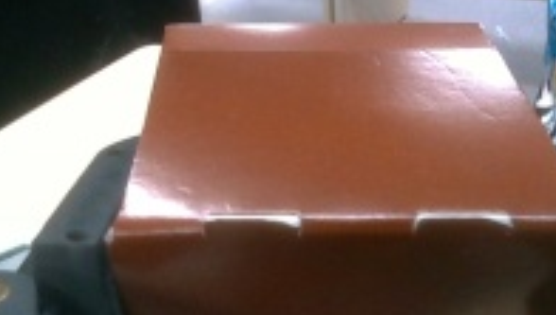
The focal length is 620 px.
The spot at (7, 38) to the spot at (523, 61), how far? Answer in centimeters. Just the number.
158.2
What's farther from the viewpoint: the box near (347, 219) or the spot at (523, 61)?
spot at (523, 61)
Estimate depth: the spot at (313, 251). Answer in centimeters. Just the number.
6.8
camera to the spot at (7, 38) longer than camera to the spot at (358, 140)? Write 1 for yes and 0 for no.
1
Give me the range from the camera to the spot at (199, 310). Answer in centimeters. Just the number.
7.4
Estimate the distance between the camera and the spot at (458, 310). Answer in centimeters. Just the number.
7.5
Camera distance of the spot at (307, 225)? Answer in centimeters. Just the number.
6.7
Find the distance between the spot at (199, 310) and the spot at (307, 225). Answer in centimeters. Just the number.
1.8
